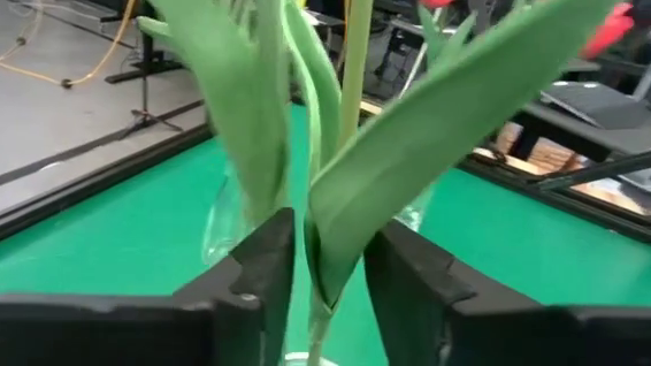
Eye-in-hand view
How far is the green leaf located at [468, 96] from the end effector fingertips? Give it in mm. Roughly 57 millimeters
